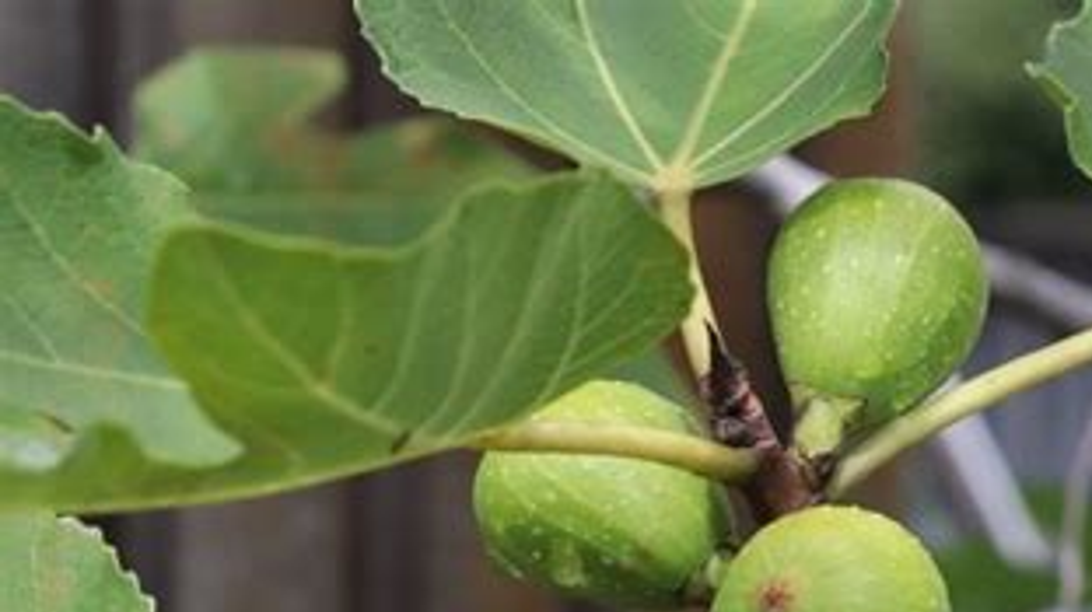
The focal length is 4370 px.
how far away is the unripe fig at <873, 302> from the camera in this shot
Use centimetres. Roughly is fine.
approx. 72 cm
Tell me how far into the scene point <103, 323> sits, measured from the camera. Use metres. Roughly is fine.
approx. 0.71 m
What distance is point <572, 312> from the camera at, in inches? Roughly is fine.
approx. 26 in
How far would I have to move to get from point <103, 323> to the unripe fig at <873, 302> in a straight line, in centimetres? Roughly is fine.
approx. 13 cm
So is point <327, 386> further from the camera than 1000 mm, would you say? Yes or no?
no
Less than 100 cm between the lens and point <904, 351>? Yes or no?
yes
